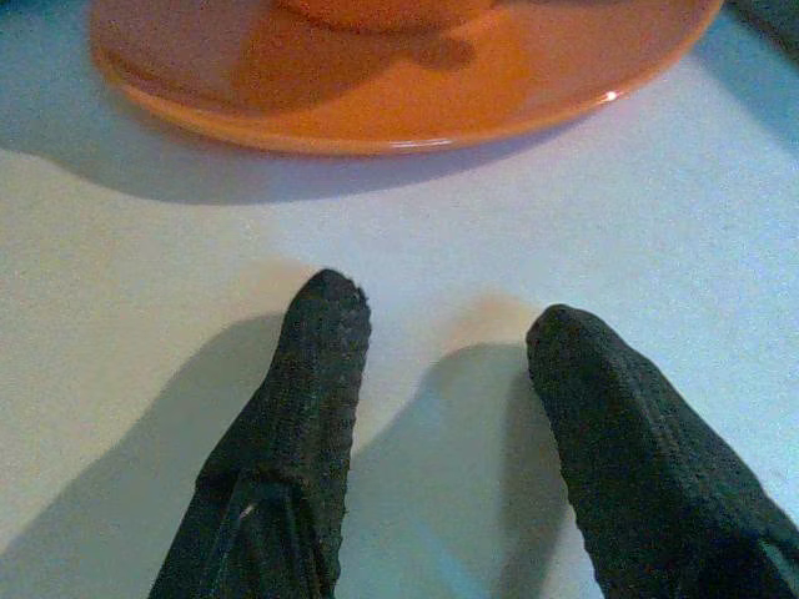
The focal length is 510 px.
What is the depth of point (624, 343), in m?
0.081
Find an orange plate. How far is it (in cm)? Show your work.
Pixel: (400, 87)
Edges: (106, 77), (651, 77)
Span in the image = 651 - 106 = 545 px
Actual span ≈ 15.6 cm
Depth = focal length · actual span / span in the image = 510 · 15.6 / 545 = 14.6 cm
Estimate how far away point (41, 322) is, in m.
0.115
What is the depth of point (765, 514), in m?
0.056
